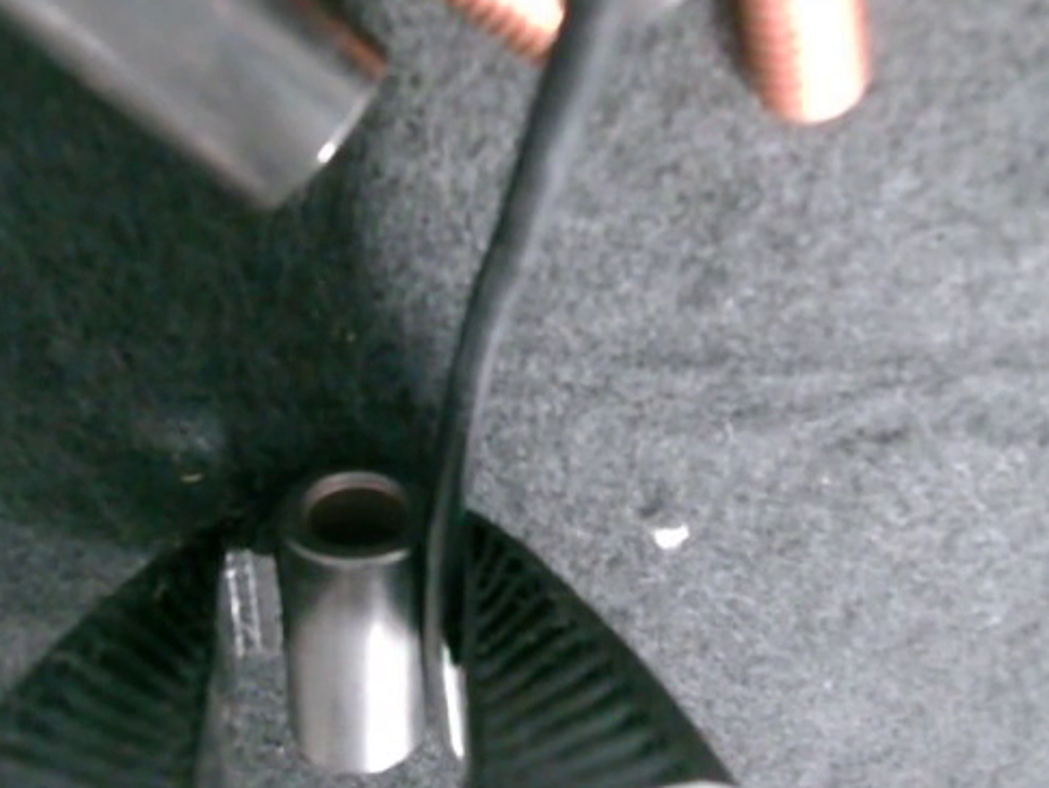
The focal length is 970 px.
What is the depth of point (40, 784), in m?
0.08
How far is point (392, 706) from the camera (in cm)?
12.7
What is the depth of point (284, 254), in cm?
13.2
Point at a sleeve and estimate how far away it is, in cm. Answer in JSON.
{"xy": [351, 626], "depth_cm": 11.8}
